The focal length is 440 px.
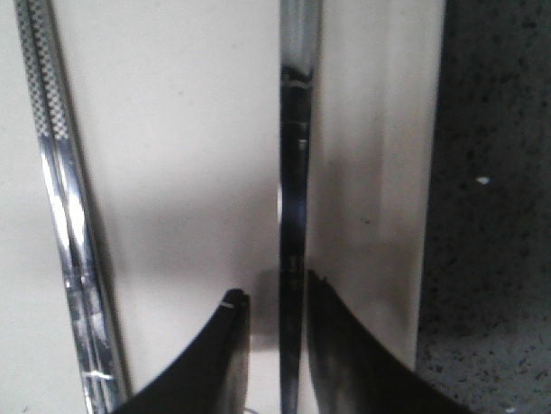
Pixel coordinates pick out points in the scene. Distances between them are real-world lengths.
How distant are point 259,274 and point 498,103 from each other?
0.253 feet

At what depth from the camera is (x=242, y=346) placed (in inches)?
4.23

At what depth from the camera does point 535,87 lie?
0.111 meters

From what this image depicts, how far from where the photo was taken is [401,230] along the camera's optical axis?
0.399 feet

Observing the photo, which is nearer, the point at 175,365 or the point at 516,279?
the point at 175,365

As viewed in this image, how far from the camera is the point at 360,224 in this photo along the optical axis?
12.1cm

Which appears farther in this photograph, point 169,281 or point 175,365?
point 169,281

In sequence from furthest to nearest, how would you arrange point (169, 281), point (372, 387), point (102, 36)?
1. point (169, 281)
2. point (102, 36)
3. point (372, 387)

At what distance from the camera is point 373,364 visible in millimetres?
77

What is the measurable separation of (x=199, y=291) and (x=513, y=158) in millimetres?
93

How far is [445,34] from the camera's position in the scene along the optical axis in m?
0.108

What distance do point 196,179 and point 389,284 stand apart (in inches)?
2.42

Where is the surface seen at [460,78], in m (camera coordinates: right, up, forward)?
(0.046, 0.032, 0.111)

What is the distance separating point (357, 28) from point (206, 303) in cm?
8.5

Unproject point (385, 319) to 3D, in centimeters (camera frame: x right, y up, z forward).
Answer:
(3.2, -3.3, 13.0)

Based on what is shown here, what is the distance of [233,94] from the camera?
0.112 m

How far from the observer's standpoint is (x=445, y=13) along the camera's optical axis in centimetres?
10.6

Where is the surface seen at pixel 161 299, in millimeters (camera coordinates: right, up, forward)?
(-33, -27, 131)

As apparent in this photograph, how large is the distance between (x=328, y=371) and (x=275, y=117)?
0.062 metres

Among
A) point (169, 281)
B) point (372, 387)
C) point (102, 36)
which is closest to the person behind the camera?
point (372, 387)

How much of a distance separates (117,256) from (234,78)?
6.0cm

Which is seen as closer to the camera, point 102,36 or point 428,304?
point 102,36

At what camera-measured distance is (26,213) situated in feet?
0.405
